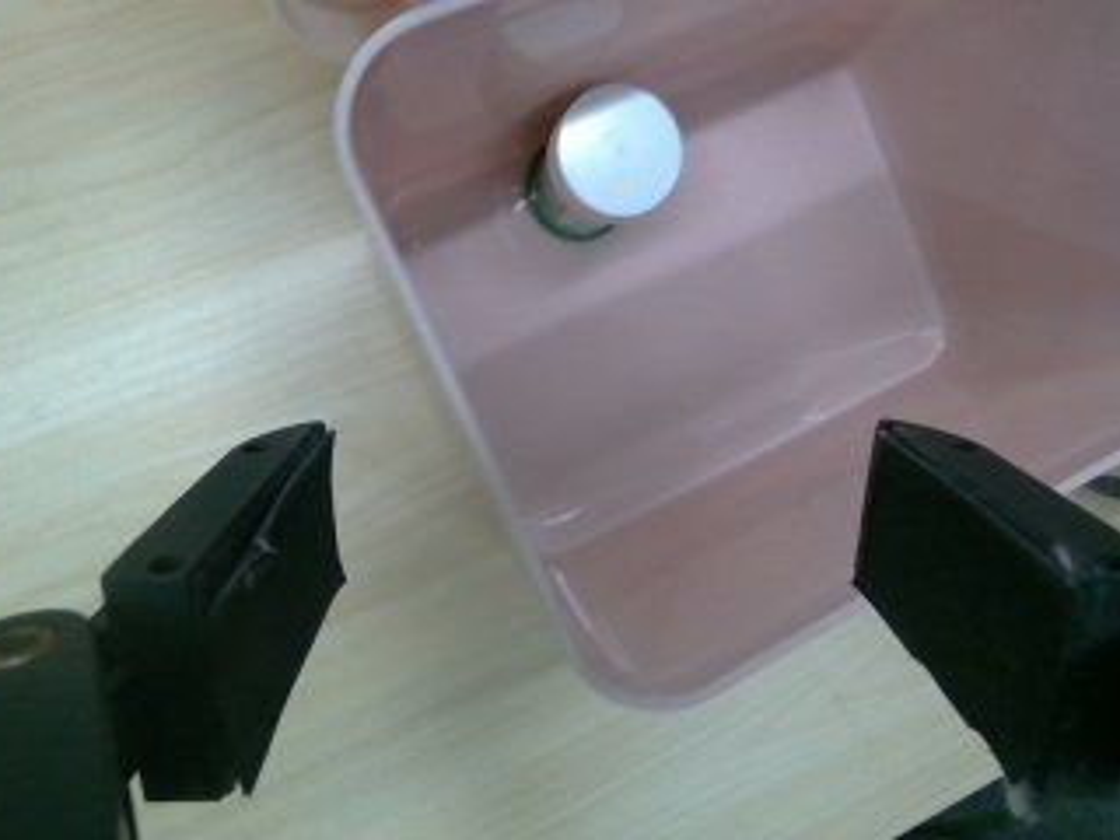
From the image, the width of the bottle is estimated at 39mm.
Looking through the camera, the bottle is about 231mm away.
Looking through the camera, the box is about 304mm away.
